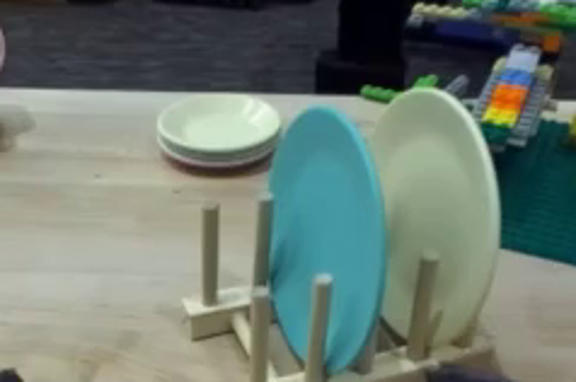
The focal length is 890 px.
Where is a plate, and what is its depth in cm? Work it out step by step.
Pixel: (325, 230)
Edges: (325, 107), (331, 370)
Span in pixels = sqrt((331 - 325)^2 + (370 - 107)^2) = 263 px
True span: about 10.9 cm
Depth = focal length * true span / span in pixels = 890 * 10.9 / 263 = 36.9 cm
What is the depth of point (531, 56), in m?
0.499
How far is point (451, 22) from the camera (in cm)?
52.7
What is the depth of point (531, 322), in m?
0.442
